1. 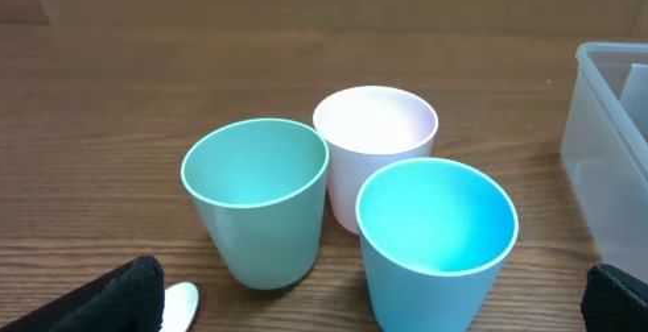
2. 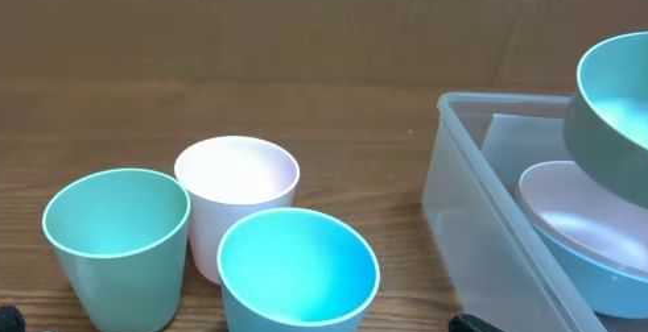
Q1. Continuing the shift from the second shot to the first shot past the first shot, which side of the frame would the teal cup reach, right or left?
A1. right

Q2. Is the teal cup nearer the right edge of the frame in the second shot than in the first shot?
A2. no

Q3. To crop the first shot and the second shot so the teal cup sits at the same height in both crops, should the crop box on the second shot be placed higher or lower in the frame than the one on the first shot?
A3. lower

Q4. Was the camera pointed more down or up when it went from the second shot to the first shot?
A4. down

